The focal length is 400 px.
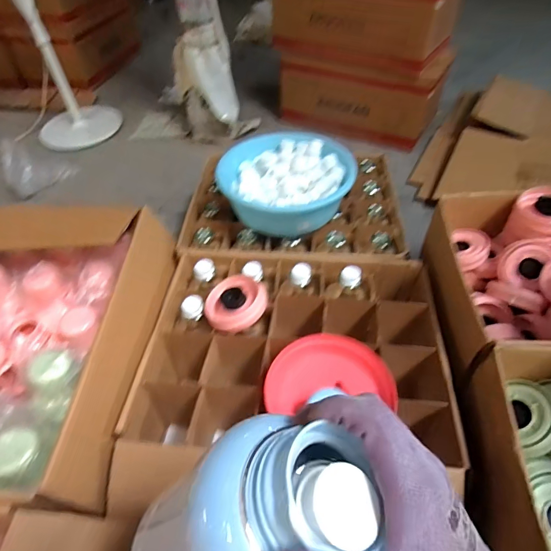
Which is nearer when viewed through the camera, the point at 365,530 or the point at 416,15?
the point at 365,530

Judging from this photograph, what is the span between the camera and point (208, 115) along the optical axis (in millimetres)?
1833

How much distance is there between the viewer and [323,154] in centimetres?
115.1

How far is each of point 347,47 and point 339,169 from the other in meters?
0.926

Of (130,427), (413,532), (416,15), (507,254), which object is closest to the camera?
(413,532)

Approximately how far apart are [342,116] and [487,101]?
65.2cm

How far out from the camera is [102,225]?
1222 mm

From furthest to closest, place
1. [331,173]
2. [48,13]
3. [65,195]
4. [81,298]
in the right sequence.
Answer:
[48,13], [65,195], [331,173], [81,298]

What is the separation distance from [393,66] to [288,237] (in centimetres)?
109.9

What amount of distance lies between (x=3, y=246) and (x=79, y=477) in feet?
2.190

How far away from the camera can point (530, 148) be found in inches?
61.77

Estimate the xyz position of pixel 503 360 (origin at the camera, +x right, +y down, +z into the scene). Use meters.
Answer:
(0.393, 0.146, 0.682)

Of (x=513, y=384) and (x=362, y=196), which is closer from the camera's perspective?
(x=513, y=384)

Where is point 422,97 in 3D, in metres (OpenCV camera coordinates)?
(0.633, -0.770, 1.708)

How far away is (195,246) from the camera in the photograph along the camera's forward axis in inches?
42.87

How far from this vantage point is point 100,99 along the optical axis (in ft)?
7.426

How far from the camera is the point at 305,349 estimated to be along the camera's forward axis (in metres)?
0.750

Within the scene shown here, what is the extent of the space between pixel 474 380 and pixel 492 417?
8.7 centimetres

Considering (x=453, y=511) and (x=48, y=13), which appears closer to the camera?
(x=453, y=511)

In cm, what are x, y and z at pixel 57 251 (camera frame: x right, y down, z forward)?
(-55.8, -6.3, 101.4)

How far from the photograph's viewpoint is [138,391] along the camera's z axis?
766 millimetres

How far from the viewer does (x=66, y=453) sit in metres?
0.646

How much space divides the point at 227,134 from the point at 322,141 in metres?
0.893
